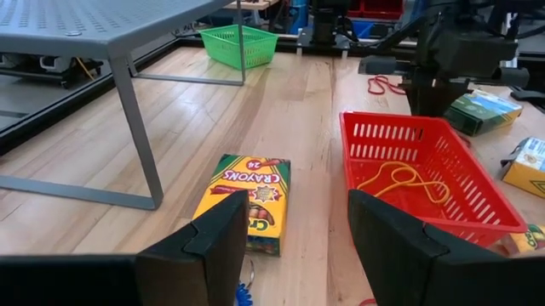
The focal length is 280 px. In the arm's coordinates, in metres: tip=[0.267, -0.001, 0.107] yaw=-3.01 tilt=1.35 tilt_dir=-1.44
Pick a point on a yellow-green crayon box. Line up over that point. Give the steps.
Yellow-green crayon box: at (256, 174)
Where the gripper would land: below the picture
Offset right in the picture ~ -0.028 m
Offset up in the picture ~ 0.133 m
Picture right, in the arm's axes = (cos(yaw), sin(yaw)) = (cos(-3.01), sin(-3.01)) = (-0.991, -0.131)
Picture up, in the arm's axes = (-sin(yaw), cos(yaw)) = (0.131, -0.991)
Move = offset right * picture right + offset up * picture up = -0.028 * (-0.991, -0.131) + 0.133 * (0.131, -0.991) = (0.045, -0.128) m
Target = tip + move = (0.267, -0.001) + (0.045, -0.128) = (0.312, -0.129) m
Length of the move = sqrt(0.045**2 + (-0.128)**2) = 0.136 m
Already lined up (within 0.02 m)? 0.136 >= 0.02, so no
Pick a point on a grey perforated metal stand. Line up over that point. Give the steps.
Grey perforated metal stand: at (111, 33)
Where the gripper would land: below the picture
Offset right in the picture ~ -0.121 m
Offset up in the picture ~ 0.120 m
Picture right, in the arm's axes = (cos(yaw), sin(yaw)) = (cos(-3.01), sin(-3.01)) = (-0.991, -0.131)
Picture up, in the arm's axes = (-sin(yaw), cos(yaw)) = (0.131, -0.991)
Move = offset right * picture right + offset up * picture up = -0.121 * (-0.991, -0.131) + 0.120 * (0.131, -0.991) = (0.136, -0.103) m
Target = tip + move = (0.267, -0.001) + (0.136, -0.103) = (0.403, -0.104) m
Length of the move = sqrt(0.136**2 + (-0.103)**2) = 0.171 m
Already lined up (within 0.02 m)? 0.171 >= 0.02, so no
